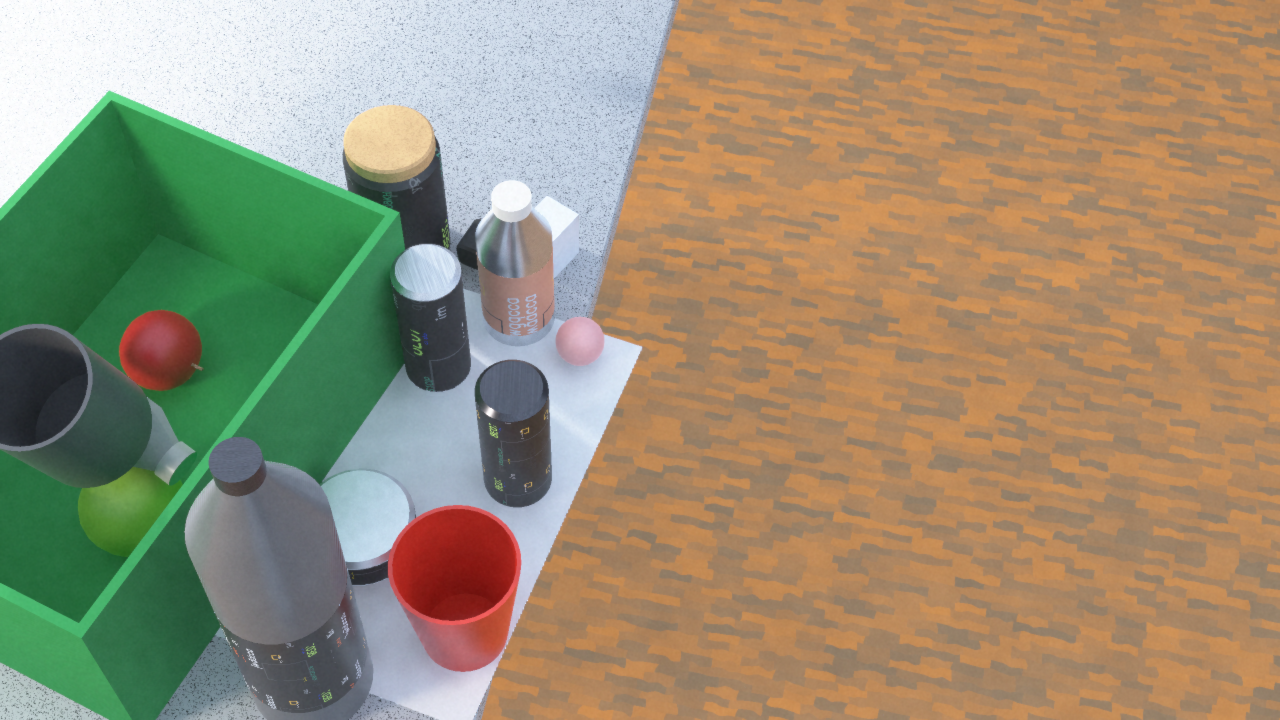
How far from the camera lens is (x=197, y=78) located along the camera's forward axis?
4.967 feet

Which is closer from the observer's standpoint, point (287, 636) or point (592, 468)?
point (287, 636)

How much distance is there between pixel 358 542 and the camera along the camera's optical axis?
1.22 m

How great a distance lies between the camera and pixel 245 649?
1058mm

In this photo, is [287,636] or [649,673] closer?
[287,636]

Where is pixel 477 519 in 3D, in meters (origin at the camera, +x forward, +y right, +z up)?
(1.154, -0.113, -0.111)

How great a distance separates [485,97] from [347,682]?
23.54 inches

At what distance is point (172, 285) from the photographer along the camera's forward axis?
1.38 metres

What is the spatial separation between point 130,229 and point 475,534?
431 mm

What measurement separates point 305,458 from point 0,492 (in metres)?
0.24

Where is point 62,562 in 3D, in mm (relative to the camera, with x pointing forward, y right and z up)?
(1235, -432, -151)

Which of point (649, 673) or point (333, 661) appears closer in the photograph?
point (333, 661)

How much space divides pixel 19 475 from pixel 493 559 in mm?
390

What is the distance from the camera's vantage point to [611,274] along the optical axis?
248.6 centimetres

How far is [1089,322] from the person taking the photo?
2460 mm

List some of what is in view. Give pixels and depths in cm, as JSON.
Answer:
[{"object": "ball", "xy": [580, 341], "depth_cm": 131.8}, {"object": "can", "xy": [514, 432], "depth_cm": 117.7}]

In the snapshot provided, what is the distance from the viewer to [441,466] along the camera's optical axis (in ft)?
4.24

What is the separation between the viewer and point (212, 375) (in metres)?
1.33
